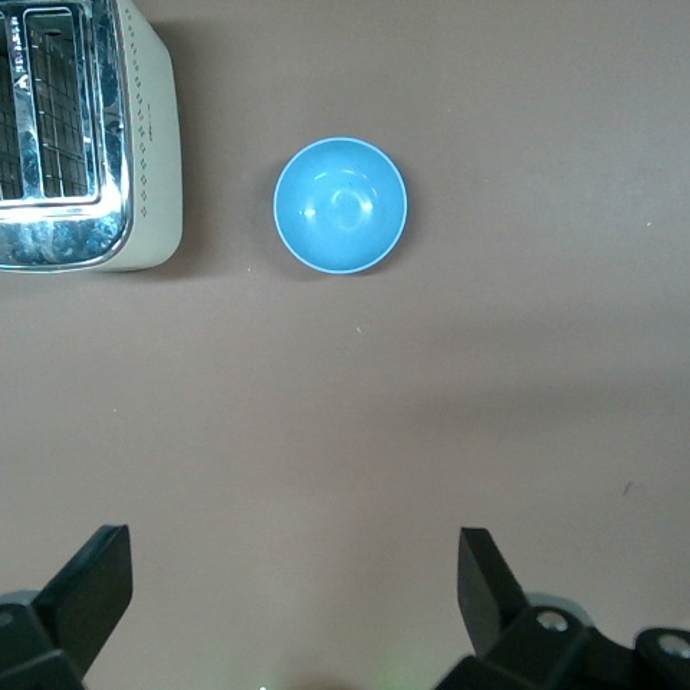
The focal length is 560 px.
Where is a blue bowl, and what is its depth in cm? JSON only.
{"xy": [339, 194], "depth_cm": 60.5}
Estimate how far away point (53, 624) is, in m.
0.112
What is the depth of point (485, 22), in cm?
58.4
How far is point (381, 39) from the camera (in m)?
0.589
